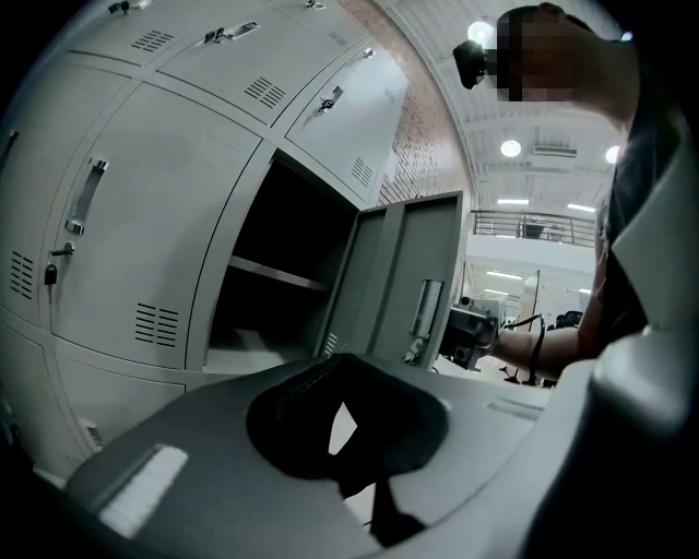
Q1. Does the door at pixel x=404, y=273 appear deeper in the image than pixel x=347, y=175?
1) No
2) Yes
A1. 1) No

Q2. Ranking pixel x=224, y=376 and pixel x=340, y=159 by distance from the camera, which comes out farther?
1) pixel x=224, y=376
2) pixel x=340, y=159
A2. 2) pixel x=340, y=159

Q3. What's the depth of pixel x=486, y=319 in this frame?
1) 23.3 centimeters
2) 38.9 centimeters
A3. 1) 23.3 centimeters

Q4. From where this photo was taken, how far away is pixel x=287, y=147?
1) 37.4 centimeters
2) 25.5 centimeters
A4. 2) 25.5 centimeters

Q5. Does the gap between the lens and pixel x=387, y=311 exceed 70 centimeters?
1) Yes
2) No
A5. 2) No

Q6. Does pixel x=212, y=349 sit beyond the 10 centimeters mark from the camera?
1) Yes
2) No
A6. 1) Yes

